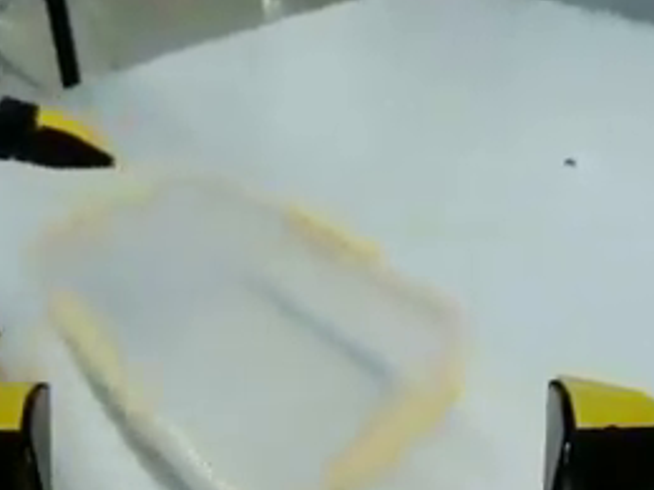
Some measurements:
Query: Is the distance from the camera to point column 16, row 315 smaller than the distance from the camera to point column 169, row 214? Return JSON.
Result: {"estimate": true}
Query: Is the container at pixel column 247, row 335 nearer than 15 centimetres to the camera or not? Return JSON.
Result: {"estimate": false}
Query: What's the as-the-crow-flies distance from the container at pixel column 247, row 335 to point column 599, row 373? I need it in cm. Return JSON.
Result: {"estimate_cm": 18.5}
Query: Roughly how far is point column 333, row 282 from point column 169, row 214 in the actual scene? I need it in cm. Return JSON.
Result: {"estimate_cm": 13.3}
Query: please estimate depth for point column 597, row 330
I need it in cm. Return JSON.
Result: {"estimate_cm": 26.8}
Query: Camera distance of point column 599, row 373? I need it in cm. Return JSON.
Result: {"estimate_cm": 24.7}
